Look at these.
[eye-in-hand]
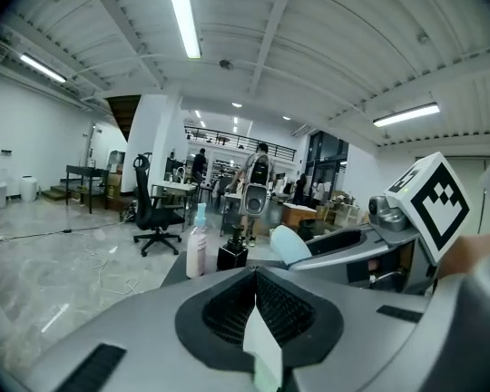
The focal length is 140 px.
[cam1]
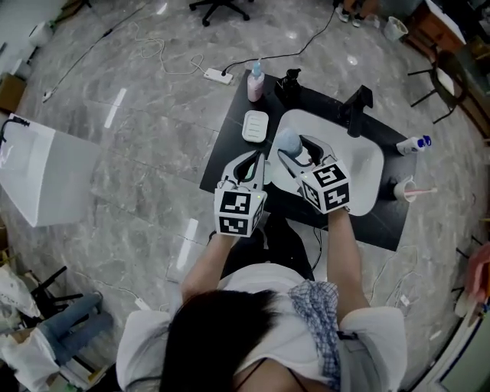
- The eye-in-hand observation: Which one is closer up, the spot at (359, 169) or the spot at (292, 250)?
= spot at (292, 250)
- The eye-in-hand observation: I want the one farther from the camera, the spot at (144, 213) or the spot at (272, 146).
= spot at (272, 146)
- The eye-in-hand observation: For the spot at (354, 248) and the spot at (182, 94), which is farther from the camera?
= spot at (182, 94)
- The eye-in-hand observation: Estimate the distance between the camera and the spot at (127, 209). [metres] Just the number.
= 2.08
